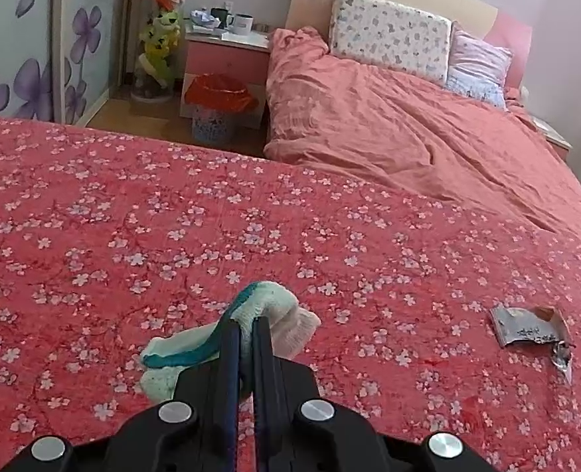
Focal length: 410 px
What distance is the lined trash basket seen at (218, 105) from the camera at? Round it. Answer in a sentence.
The z-distance from the camera to the lined trash basket seen at (218, 105) is 185 centimetres.
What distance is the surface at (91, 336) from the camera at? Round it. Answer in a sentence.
The z-distance from the camera to the surface at (91, 336) is 21 centimetres.
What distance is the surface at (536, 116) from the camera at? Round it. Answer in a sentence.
The z-distance from the camera to the surface at (536, 116) is 246 centimetres.
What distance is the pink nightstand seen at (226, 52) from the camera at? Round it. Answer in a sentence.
The z-distance from the camera to the pink nightstand seen at (226, 52) is 182 centimetres.
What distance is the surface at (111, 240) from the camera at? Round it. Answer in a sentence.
The z-distance from the camera to the surface at (111, 240) is 27 centimetres.
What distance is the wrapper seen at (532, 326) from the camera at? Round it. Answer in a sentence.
The z-distance from the camera to the wrapper seen at (532, 326) is 30 centimetres.
